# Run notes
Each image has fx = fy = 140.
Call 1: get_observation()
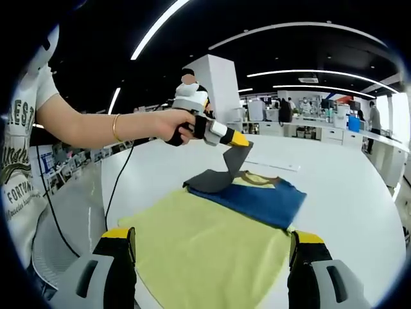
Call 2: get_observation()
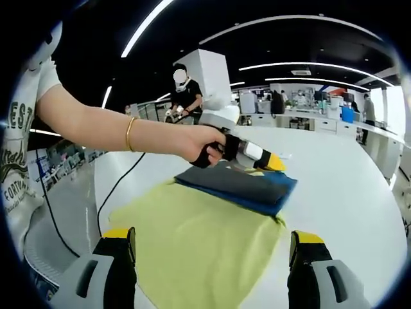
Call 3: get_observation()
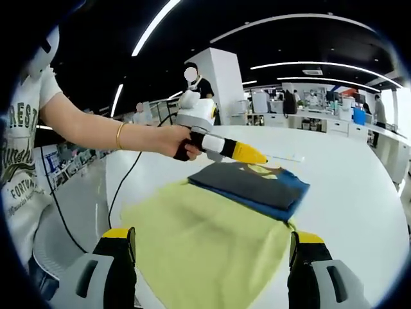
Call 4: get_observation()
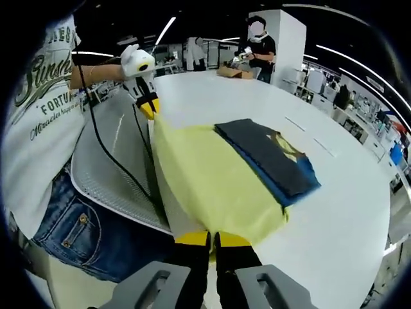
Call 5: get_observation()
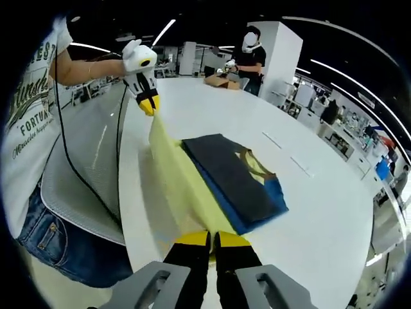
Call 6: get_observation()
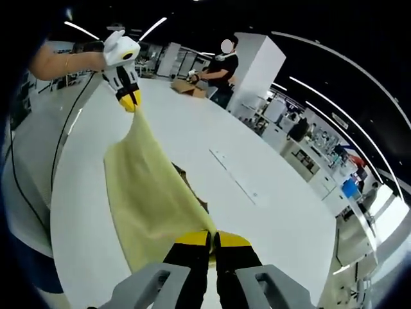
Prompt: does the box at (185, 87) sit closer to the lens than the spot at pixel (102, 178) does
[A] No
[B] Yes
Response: [A] No

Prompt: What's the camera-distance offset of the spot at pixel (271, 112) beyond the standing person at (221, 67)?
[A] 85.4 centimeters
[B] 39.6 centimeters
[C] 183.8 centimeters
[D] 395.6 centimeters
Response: [A] 85.4 centimeters

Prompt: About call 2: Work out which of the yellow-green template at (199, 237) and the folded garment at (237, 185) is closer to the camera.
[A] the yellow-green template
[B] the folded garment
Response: [A] the yellow-green template

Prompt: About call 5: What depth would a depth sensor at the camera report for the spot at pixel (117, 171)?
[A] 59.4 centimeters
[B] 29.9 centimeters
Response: [B] 29.9 centimeters

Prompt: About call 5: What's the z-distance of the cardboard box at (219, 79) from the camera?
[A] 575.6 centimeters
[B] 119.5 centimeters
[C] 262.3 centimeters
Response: [B] 119.5 centimeters

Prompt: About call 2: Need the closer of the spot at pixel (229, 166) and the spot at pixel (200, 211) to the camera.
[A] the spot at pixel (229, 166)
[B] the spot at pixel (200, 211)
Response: [B] the spot at pixel (200, 211)

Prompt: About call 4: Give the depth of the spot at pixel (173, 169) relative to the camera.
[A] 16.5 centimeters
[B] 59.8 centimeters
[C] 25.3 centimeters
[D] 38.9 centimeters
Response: [A] 16.5 centimeters

